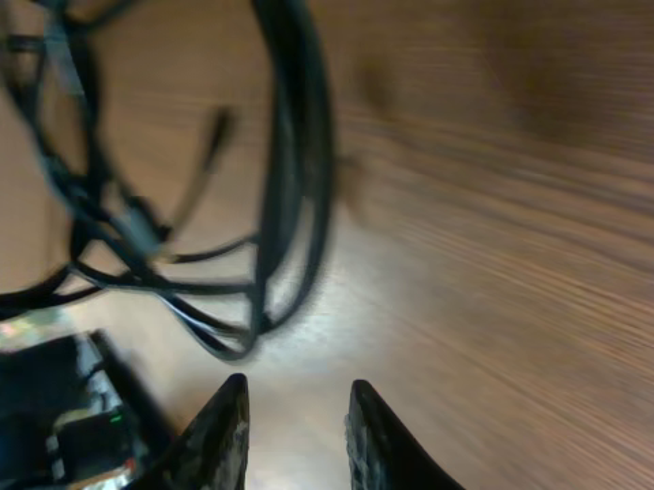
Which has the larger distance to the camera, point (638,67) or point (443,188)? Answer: point (443,188)
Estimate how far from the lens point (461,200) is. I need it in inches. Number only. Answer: 8.0
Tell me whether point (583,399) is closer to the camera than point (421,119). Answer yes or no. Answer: Yes
